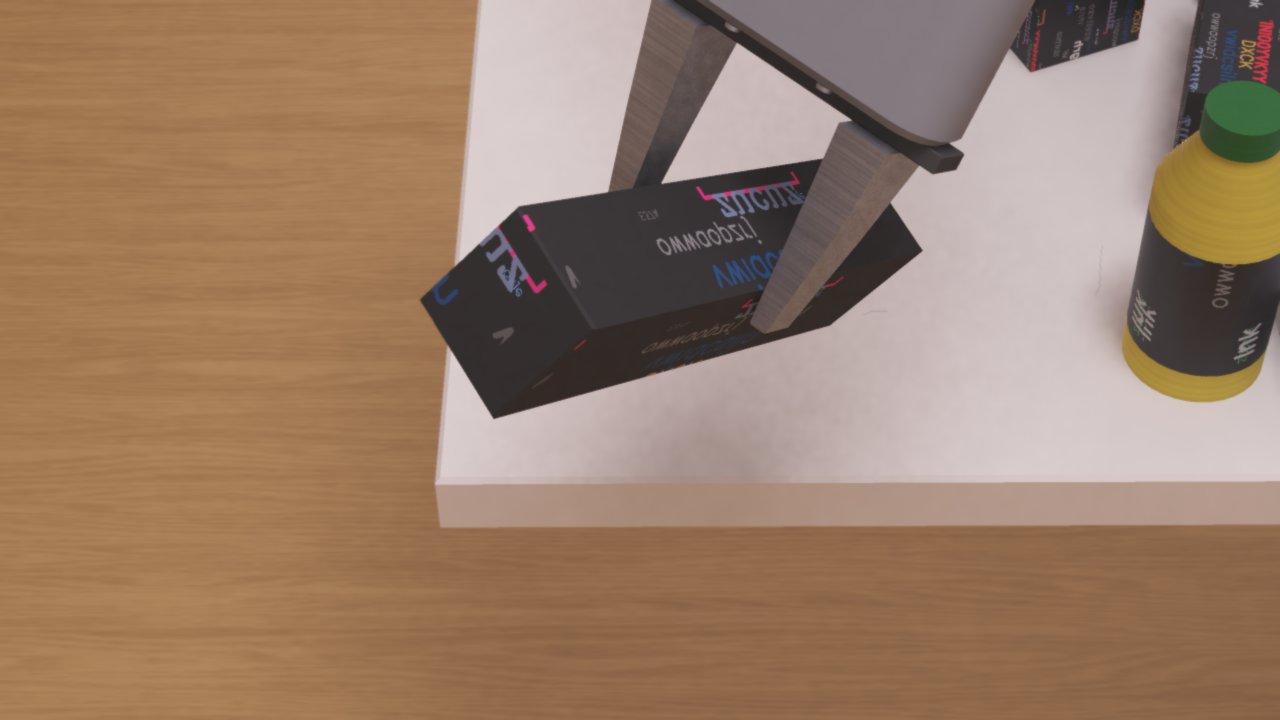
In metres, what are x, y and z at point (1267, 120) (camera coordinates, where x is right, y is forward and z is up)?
(0.223, 0.830, 0.085)

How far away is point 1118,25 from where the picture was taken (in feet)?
3.43

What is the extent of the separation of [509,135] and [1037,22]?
237 millimetres

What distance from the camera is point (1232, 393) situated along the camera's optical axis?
0.91 metres

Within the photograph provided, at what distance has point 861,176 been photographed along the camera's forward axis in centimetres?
64.3

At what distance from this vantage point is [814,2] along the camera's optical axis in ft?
2.10

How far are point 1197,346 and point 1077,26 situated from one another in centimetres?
20.8

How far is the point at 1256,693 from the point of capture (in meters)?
1.90

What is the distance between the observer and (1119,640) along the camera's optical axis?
194.1 centimetres

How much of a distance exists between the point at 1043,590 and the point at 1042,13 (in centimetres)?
103.1

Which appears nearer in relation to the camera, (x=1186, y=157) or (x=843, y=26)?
(x=843, y=26)

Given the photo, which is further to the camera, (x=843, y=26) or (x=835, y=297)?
(x=835, y=297)

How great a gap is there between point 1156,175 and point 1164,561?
1184mm

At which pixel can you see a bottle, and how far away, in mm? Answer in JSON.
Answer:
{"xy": [1210, 253], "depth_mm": 852}

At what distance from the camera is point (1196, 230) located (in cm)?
84.7

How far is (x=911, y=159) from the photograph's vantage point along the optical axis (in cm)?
64.1

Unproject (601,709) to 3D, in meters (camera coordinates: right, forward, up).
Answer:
(-0.031, 1.902, -0.285)

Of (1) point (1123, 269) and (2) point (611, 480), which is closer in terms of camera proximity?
(2) point (611, 480)
